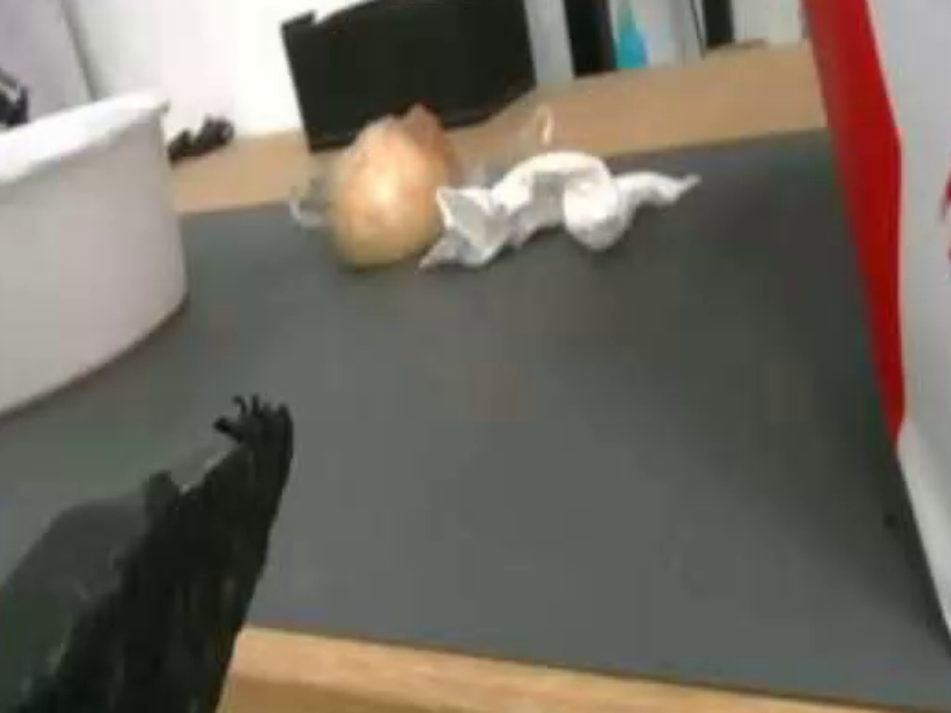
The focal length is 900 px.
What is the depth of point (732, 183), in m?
0.505
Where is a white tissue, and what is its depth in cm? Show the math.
Pixel: (570, 190)
Edges: (442, 220), (694, 184)
Apparent size = sqrt((694 - 442)**2 + (220 - 184)**2) = 255 px
Real size ~ 14.2 cm
Distance from the camera = focal length * real size / apparent size = 900 * 14.2 / 255 = 50.1 cm
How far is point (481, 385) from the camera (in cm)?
37.5
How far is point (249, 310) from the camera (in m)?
0.521
